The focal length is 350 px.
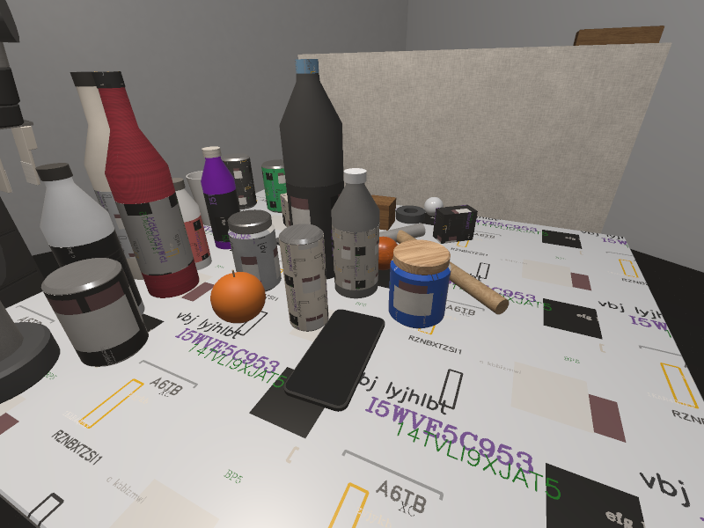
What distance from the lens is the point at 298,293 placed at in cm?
42.3

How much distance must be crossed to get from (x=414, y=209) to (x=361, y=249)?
13.87 inches

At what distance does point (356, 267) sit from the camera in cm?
49.3

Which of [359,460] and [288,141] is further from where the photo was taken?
[288,141]

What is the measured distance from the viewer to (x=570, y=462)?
0.993 ft

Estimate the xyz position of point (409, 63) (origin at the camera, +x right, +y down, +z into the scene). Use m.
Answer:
(0.151, -0.526, 0.912)

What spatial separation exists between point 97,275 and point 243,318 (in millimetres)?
164

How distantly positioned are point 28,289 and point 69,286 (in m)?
1.290

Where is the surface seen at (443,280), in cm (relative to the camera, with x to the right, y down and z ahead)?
(11.1, 2.0, 42.3)

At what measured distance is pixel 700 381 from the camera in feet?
4.694

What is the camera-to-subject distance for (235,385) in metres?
0.381

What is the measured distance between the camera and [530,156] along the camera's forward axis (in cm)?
89.1

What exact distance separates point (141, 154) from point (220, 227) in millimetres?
216

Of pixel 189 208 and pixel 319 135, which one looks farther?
pixel 189 208

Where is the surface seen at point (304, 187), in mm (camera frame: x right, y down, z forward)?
(-67, -108, 491)

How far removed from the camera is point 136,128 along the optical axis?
17.44 inches

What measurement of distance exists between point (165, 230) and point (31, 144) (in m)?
0.373

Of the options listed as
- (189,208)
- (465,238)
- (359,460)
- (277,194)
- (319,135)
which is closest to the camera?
(359,460)

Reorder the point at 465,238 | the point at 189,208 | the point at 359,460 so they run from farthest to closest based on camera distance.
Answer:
the point at 465,238 > the point at 189,208 > the point at 359,460

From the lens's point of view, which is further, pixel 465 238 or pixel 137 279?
pixel 465 238

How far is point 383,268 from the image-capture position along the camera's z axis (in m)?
0.571

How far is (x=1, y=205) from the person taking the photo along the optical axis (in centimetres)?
117.3

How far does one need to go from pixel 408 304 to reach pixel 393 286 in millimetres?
30
